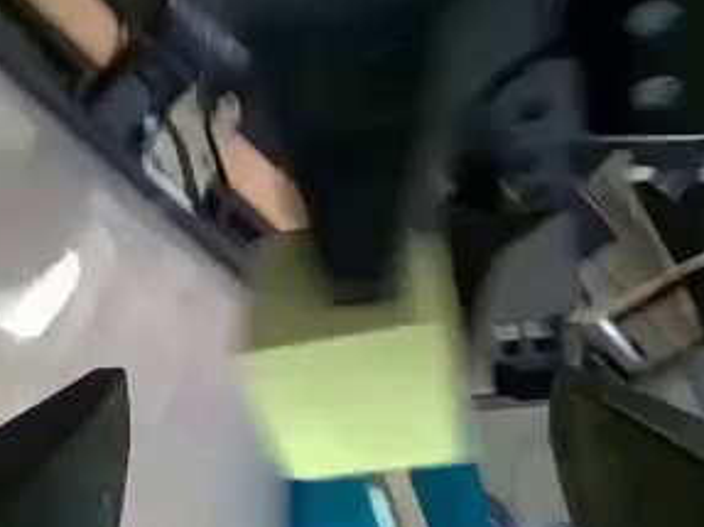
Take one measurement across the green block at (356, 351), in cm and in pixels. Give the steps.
Actual size ≈ 3.1 cm
Edges: (242, 362), (460, 341)
Apparent size = √((460 − 242)² + (362 − 341)²) = 219 px
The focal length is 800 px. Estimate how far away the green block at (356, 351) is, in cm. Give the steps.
Distance from the camera = focal length × actual size / apparent size = 800 × 3.1 / 219 = 11.3 cm
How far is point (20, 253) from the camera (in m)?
0.46
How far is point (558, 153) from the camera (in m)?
0.20
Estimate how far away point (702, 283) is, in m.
3.63
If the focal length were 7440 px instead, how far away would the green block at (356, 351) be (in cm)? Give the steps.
Distance from the camera = focal length × actual size / apparent size = 7440 × 3.1 / 219 = 105.3 cm
